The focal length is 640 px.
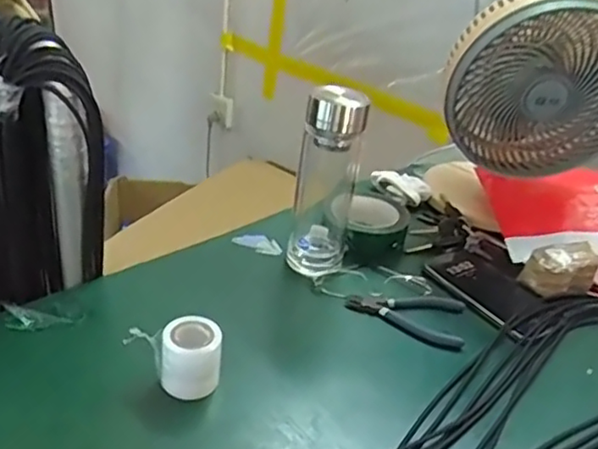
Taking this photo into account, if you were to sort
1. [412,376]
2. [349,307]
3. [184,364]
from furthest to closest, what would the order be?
[349,307], [412,376], [184,364]

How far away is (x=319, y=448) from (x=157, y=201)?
1.409m

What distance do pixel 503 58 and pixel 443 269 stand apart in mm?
255

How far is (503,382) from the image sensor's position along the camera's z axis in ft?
2.016

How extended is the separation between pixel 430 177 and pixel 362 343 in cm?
41.5

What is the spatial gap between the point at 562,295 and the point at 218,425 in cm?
42.3

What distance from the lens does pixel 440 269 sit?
75.3cm

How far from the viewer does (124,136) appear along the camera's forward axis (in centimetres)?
217.8

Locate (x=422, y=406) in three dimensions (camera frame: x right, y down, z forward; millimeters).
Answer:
(112, 165, 581)

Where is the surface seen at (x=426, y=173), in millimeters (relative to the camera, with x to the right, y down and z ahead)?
(196, -79, 982)

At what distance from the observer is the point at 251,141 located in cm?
179.0

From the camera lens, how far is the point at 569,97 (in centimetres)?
73.5

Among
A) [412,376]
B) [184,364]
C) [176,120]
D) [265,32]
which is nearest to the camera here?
[184,364]

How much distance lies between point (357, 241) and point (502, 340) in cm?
19.7

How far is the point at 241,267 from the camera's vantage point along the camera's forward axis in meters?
0.730

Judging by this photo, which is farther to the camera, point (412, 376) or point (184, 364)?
point (412, 376)

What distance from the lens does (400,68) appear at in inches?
55.70

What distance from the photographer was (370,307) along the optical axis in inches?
26.84

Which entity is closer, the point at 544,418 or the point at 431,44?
the point at 544,418

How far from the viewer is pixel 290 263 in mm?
738

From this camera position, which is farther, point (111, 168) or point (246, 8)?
point (111, 168)

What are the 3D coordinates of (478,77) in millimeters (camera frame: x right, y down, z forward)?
(226, -185, 805)

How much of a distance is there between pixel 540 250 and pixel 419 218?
0.178 meters
